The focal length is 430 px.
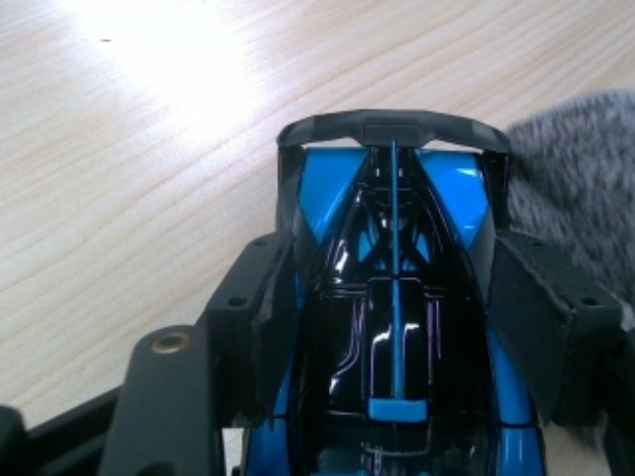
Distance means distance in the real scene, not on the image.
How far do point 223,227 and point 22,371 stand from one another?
2.77 inches

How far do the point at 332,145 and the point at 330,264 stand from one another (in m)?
0.040

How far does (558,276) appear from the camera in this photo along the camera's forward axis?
0.234 feet

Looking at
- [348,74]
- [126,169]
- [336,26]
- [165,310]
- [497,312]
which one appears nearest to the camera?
[497,312]

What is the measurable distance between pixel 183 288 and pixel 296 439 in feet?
0.241

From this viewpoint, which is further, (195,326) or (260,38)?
(260,38)

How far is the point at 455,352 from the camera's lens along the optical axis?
0.278ft

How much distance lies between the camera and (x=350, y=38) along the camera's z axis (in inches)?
8.31

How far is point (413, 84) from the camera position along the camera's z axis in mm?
191

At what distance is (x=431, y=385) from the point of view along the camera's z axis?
0.266 ft

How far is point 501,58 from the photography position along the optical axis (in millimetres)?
198

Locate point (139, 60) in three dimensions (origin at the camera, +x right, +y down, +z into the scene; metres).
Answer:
(-0.082, -0.083, 0.207)

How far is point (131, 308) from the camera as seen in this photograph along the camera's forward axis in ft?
0.453

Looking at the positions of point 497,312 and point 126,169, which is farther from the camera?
point 126,169

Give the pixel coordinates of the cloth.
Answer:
(628, 217)

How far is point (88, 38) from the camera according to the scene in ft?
0.716

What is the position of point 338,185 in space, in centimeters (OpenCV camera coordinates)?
(0.5, -1.3, 10.8)

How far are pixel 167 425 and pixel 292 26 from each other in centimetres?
21.0
